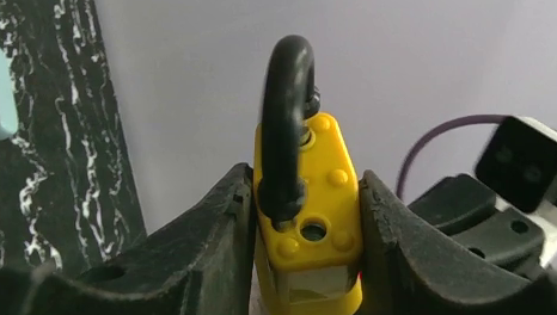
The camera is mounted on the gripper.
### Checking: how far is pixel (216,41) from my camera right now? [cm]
Maybe 84.5 cm.

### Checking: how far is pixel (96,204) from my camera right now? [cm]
Maybe 71.5 cm.

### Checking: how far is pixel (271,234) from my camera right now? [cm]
Maybe 12.5 cm.

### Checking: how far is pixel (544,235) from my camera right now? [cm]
Maybe 22.2 cm.

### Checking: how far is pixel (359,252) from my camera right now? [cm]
Maybe 12.4 cm.

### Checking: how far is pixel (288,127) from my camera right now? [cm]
Maybe 11.3 cm.

